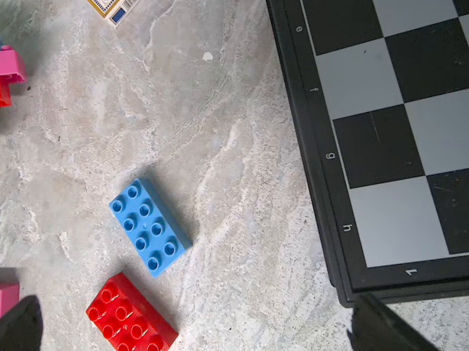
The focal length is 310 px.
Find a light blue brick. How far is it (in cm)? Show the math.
Position in the image: (157, 237)
Opposite edges: (124, 190), (173, 261)
Span in the image = sqrt((173 - 124)**2 + (261 - 190)**2) = 86 px
Physical span ~ 6.0 cm
Depth = focal length * physical span / span in the image = 310 * 6.0 / 86 = 21.6 cm
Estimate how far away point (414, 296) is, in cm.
16.4
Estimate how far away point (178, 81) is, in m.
0.26
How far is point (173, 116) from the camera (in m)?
0.26
